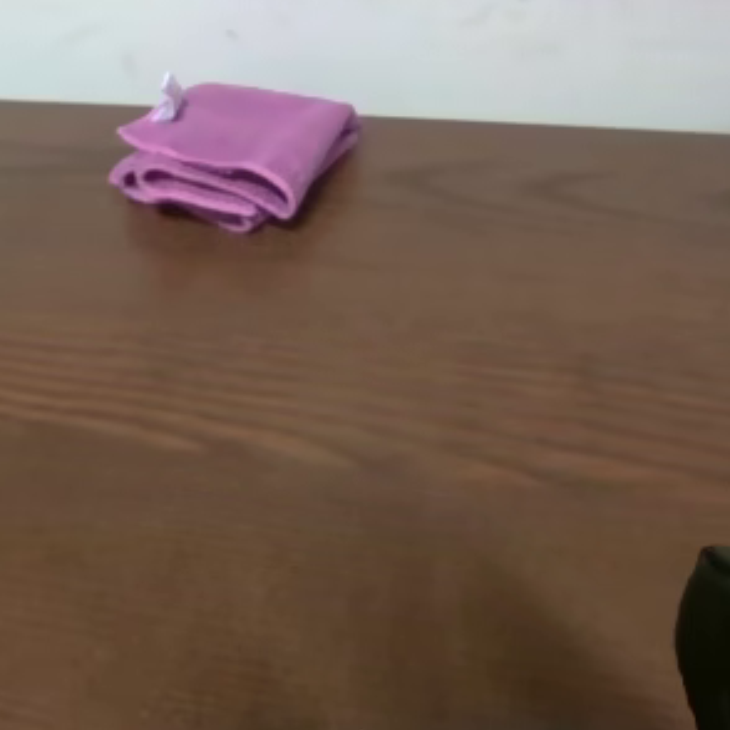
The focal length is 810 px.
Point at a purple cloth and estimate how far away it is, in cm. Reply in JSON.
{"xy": [229, 162], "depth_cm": 45.2}
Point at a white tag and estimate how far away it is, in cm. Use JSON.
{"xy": [167, 110], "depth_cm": 50.0}
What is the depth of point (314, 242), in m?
0.46
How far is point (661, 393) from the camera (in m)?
0.35
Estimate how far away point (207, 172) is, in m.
0.46
